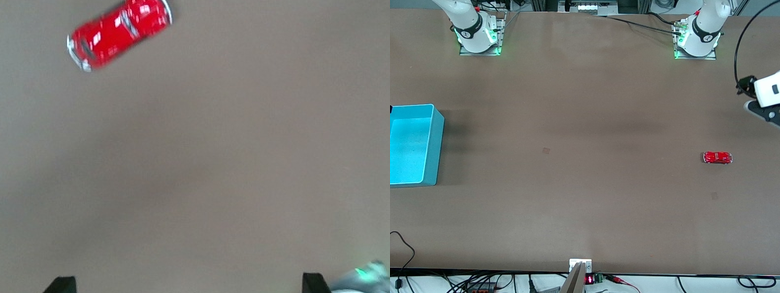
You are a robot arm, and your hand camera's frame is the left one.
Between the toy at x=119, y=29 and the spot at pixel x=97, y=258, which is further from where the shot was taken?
spot at pixel x=97, y=258
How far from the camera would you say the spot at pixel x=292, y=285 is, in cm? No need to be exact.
60
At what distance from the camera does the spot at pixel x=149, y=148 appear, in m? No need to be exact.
0.48
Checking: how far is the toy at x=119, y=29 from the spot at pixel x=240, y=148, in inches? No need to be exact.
8
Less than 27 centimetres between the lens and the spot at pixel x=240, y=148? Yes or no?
No
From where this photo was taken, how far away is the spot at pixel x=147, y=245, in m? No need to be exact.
0.55
